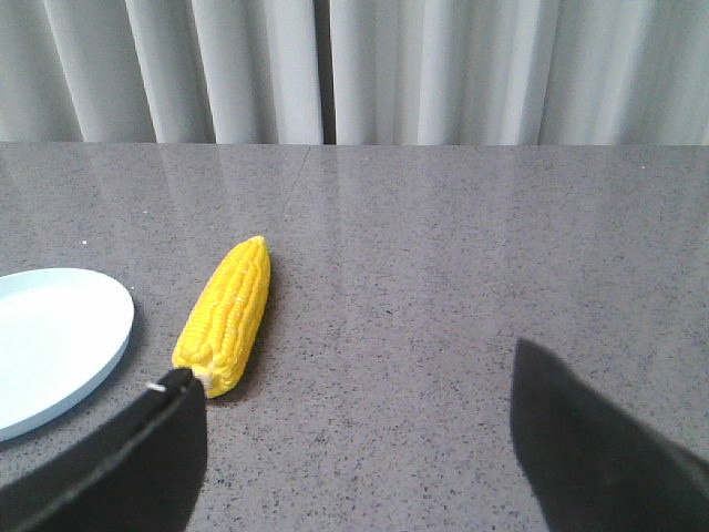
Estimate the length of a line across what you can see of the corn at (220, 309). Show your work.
True span ~ 4.7 cm
Edge pixels: (198, 299), (257, 327)
Apparent span = sqrt((257 - 198)**2 + (327 - 299)**2) = 65 px
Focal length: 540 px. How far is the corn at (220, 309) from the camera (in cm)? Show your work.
Depth = focal length * true span / apparent span = 540 * 4.7 / 65 = 39.0 cm
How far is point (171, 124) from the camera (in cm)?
77.2
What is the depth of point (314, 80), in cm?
71.7
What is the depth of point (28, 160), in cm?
73.7
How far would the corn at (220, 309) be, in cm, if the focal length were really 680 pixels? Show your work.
Depth = focal length * true span / apparent span = 680 * 4.7 / 65 = 49.2 cm
